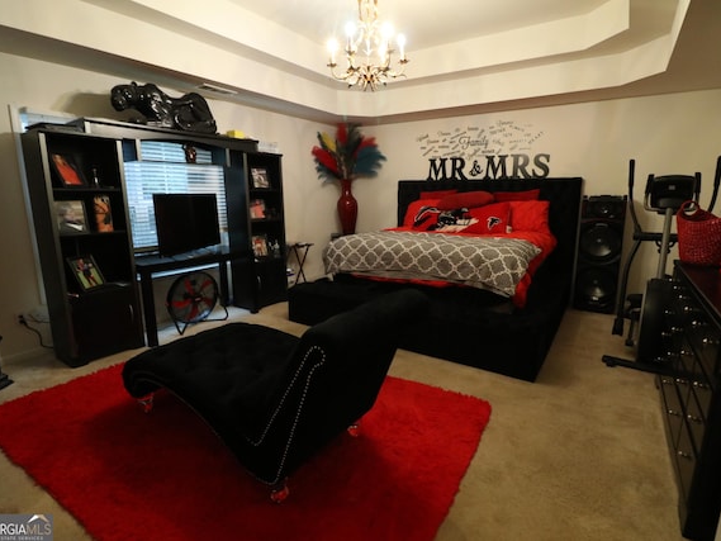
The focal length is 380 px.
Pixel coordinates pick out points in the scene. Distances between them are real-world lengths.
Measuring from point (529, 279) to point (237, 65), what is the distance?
10.6 feet

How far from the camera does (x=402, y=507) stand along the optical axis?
4.98 feet

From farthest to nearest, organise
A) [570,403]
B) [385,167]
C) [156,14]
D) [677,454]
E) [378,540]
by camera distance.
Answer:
[385,167]
[156,14]
[570,403]
[677,454]
[378,540]

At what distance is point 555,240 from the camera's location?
4116mm

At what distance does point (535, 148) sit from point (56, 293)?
472cm

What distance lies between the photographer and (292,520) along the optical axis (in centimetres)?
148

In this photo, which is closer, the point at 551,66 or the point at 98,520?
the point at 98,520

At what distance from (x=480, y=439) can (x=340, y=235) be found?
13.4ft

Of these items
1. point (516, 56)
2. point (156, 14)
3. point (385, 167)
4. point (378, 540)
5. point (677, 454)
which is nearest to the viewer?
point (378, 540)

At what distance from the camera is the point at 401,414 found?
7.01 ft

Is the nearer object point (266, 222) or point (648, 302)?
point (648, 302)

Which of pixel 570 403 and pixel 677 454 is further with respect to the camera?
pixel 570 403

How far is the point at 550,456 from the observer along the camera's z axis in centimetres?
178

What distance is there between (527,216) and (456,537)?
342 cm

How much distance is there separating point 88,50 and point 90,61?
0.87ft

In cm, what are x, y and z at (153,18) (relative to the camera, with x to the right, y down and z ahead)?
(-153, -188, 291)

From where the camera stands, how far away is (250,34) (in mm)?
3376

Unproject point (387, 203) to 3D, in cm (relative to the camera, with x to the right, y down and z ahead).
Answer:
(40, -97, 546)

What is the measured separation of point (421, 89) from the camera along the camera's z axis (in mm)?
4543

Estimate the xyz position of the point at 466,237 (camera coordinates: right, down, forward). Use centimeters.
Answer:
(96, -30, 336)

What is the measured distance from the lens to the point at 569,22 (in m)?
3.36

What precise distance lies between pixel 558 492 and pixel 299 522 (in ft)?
3.53

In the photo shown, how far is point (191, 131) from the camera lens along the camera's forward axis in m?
3.38
